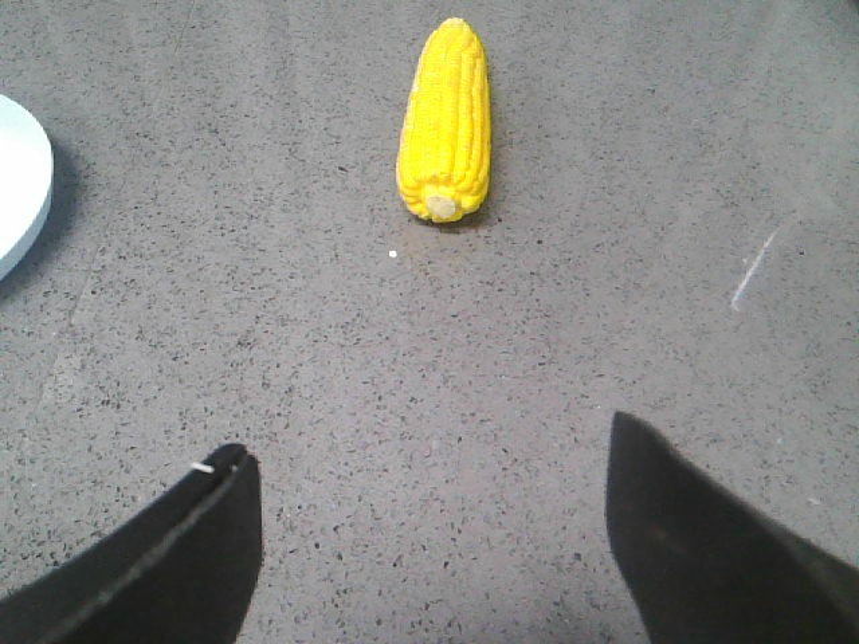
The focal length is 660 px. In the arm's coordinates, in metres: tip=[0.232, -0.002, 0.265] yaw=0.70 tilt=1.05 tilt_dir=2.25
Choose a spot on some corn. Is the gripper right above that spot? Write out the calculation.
Corn: at (446, 140)
Going straight down, the gripper lands: below the image
Error right in the image ≈ 0.012 m
Error up in the image ≈ 0.244 m
Image right, in the arm's axes = (cos(yaw), sin(yaw)) = (cos(0.70), sin(0.70)) = (0.765, 0.644)
Image up, in the arm's axes = (-sin(yaw), cos(yaw)) = (-0.644, 0.765)
Move = error right * image right + error up * image up = 0.012 * (0.765, 0.644) + 0.244 * (-0.644, 0.765) = (-0.148, 0.194) m
New position = tip + move = (0.232, -0.002) + (-0.148, 0.194) = (0.084, 0.192) m
Distance to move = sqrt((-0.148)^2 + 0.194^2) = 0.244 m
Lined up (within 0.02 m)? 0.244 >= 0.02, so no
